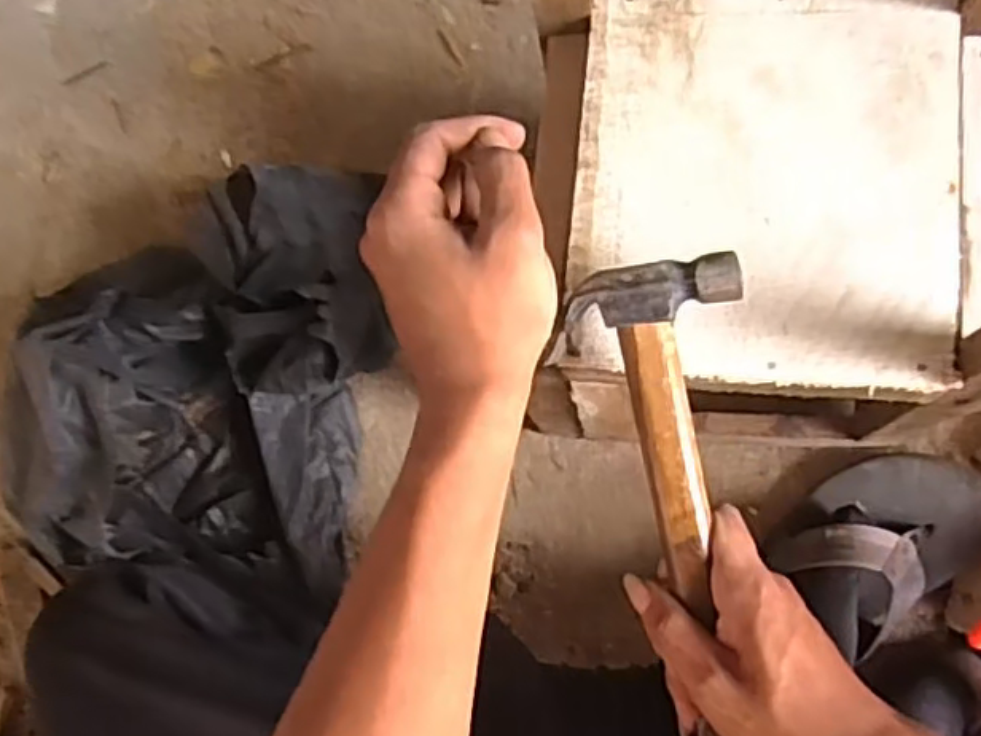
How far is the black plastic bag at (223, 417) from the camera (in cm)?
67.6
